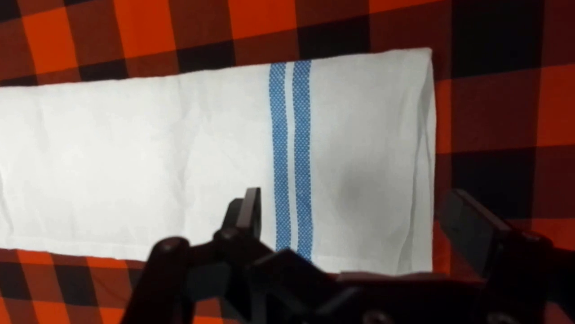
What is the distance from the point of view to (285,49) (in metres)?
0.20

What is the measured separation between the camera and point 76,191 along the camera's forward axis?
0.27 metres

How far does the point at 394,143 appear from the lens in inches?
7.62

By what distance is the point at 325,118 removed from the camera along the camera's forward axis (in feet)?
0.66

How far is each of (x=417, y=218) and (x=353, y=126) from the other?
69 millimetres

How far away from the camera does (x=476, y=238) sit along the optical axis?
0.434ft

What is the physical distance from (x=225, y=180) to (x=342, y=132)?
0.09 meters

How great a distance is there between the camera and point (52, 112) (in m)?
0.25

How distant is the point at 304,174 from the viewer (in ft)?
0.70

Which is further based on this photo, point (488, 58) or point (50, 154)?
point (50, 154)

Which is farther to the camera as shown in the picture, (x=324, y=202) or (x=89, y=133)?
(x=89, y=133)

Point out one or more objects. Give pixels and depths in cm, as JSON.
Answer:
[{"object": "cloth", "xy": [130, 162], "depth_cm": 24.4}]

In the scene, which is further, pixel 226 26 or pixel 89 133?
pixel 89 133

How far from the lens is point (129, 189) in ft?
0.82

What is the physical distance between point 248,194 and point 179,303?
0.229 feet

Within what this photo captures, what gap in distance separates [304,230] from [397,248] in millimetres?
61

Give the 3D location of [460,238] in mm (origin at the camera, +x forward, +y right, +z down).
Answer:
(145, 76, 34)

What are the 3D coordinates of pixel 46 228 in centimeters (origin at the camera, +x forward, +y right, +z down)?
(28.4, -20.7, 5.7)
